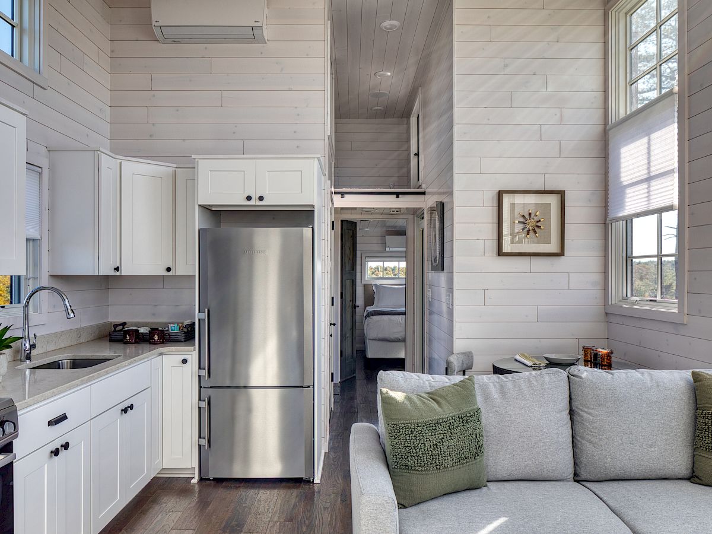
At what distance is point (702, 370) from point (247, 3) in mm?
3423

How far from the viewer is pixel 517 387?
2184 millimetres

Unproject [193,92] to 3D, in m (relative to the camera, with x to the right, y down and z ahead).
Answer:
(-1.19, -1.28, 3.67)

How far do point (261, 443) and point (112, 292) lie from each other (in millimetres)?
1587

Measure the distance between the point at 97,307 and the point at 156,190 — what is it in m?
0.94

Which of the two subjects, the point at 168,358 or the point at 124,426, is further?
the point at 168,358

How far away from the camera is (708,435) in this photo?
2025 millimetres

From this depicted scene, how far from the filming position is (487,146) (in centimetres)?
363

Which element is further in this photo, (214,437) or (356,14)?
(356,14)

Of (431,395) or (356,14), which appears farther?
(356,14)

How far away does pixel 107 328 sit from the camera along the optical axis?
11.9 feet

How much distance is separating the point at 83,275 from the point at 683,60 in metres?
3.84

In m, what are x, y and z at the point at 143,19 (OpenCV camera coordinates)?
(-1.56, -1.81, 3.66)

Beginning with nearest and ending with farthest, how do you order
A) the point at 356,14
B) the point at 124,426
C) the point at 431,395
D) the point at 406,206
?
the point at 431,395 < the point at 124,426 < the point at 356,14 < the point at 406,206

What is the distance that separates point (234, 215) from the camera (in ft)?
12.1

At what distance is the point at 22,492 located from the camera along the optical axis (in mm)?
1838

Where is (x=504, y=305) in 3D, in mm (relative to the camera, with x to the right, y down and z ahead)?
(1078, 279, 3633)

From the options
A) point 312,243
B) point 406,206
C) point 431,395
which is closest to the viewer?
point 431,395

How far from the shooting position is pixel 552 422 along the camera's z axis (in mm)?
2127

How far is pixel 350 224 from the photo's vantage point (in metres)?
6.27

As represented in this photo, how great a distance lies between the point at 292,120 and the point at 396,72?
2.07m

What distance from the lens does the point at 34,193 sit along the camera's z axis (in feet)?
9.53

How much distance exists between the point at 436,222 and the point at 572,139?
1256 mm
